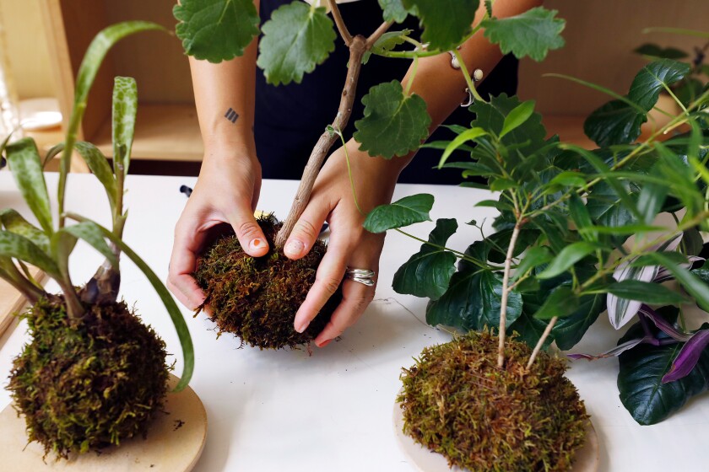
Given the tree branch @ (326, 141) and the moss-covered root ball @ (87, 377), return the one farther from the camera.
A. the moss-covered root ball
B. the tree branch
B.
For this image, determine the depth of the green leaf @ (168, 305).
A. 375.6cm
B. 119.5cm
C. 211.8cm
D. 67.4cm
D.
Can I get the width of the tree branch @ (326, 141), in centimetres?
1.3cm
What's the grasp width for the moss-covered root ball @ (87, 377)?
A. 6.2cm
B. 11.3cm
B.
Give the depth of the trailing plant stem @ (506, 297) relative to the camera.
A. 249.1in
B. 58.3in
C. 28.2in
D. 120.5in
C.
